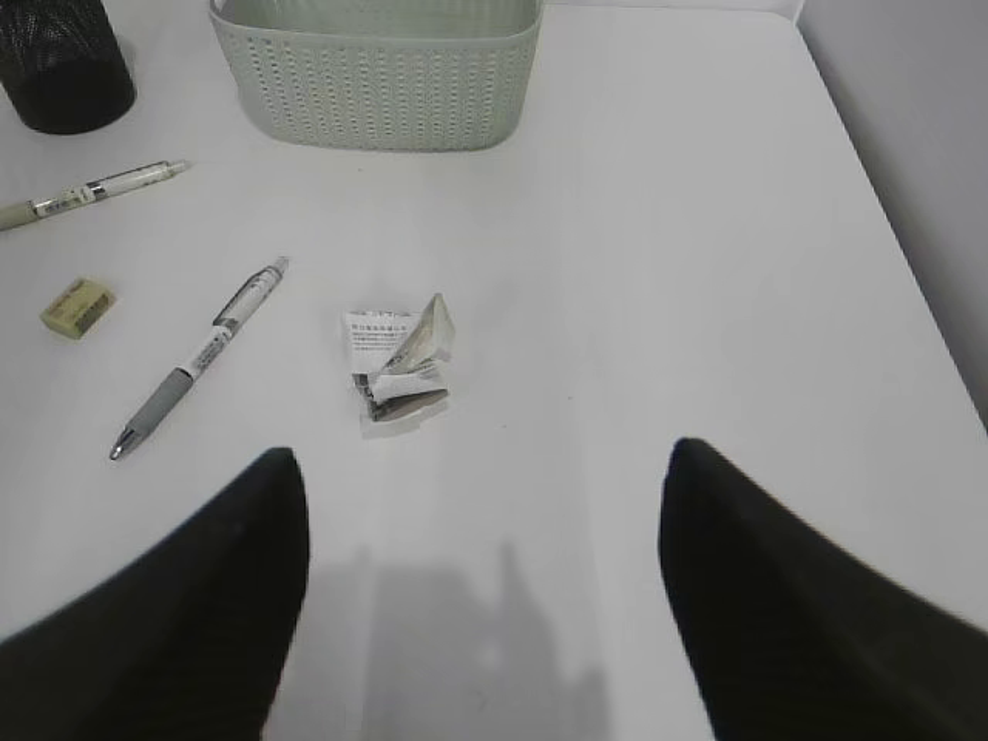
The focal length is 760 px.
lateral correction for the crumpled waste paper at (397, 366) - left
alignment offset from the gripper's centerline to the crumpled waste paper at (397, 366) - left 0.04 m / down 0.10 m
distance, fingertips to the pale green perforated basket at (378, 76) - 0.40 m
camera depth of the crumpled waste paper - 0.39 m
